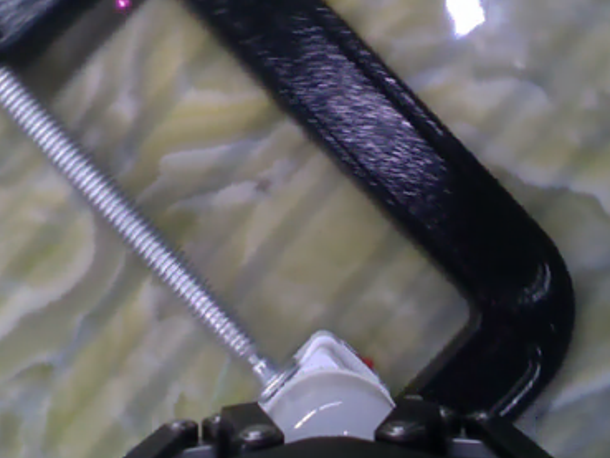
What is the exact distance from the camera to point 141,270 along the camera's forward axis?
0.330 metres

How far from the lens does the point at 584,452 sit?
326 mm

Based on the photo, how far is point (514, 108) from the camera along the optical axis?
0.325 meters

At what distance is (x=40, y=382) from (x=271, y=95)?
159mm

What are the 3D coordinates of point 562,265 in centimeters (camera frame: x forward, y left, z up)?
(31.3, -11.0, -1.5)

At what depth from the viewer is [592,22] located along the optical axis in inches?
12.76

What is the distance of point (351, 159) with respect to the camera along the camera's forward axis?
0.313 meters

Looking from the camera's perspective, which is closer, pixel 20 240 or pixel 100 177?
pixel 100 177

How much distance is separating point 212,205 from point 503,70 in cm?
14.2

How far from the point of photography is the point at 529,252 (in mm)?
312

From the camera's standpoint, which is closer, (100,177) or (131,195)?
(100,177)

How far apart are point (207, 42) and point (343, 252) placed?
0.360 feet

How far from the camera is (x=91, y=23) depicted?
1.078 feet

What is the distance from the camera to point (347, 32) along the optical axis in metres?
0.314

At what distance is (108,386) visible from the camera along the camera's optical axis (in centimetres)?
33.1

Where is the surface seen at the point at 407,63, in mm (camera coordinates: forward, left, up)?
(326, -45, 73)

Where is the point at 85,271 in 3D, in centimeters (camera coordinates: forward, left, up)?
(33.0, 9.5, -1.8)

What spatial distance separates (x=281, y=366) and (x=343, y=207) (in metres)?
0.073

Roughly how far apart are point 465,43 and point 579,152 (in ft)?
0.229

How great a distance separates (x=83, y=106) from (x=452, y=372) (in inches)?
7.68
